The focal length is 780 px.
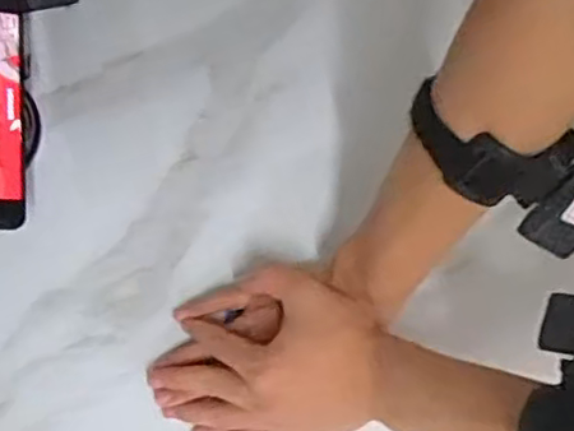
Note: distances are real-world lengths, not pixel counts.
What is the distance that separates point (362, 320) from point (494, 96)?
0.17m

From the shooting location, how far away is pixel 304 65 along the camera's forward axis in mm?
593

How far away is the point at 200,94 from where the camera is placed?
583 mm

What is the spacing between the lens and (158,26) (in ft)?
1.93

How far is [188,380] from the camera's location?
516 millimetres

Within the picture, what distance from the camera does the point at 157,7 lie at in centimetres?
59.2

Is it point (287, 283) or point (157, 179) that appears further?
point (157, 179)

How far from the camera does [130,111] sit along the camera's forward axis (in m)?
0.57

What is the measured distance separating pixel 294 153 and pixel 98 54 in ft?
0.54

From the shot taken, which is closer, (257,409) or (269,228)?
(257,409)

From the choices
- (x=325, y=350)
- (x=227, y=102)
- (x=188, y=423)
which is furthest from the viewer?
(x=227, y=102)

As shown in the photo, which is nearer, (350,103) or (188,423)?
(188,423)

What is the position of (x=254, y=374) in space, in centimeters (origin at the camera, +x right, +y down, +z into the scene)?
(-2.0, 9.6, 47.5)

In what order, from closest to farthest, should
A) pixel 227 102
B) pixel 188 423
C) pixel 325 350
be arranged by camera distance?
1. pixel 325 350
2. pixel 188 423
3. pixel 227 102

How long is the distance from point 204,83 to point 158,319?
0.18m

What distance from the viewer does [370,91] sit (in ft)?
1.93

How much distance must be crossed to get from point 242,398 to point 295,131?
0.20 m

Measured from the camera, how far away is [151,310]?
0.54 meters

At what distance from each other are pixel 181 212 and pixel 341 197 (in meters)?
0.12

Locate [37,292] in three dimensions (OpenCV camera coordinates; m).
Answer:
(-0.175, 0.054, 0.534)

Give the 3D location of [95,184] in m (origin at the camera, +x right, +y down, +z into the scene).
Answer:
(-0.140, -0.023, 0.560)

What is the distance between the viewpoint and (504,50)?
365 millimetres

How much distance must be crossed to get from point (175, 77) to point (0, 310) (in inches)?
8.41
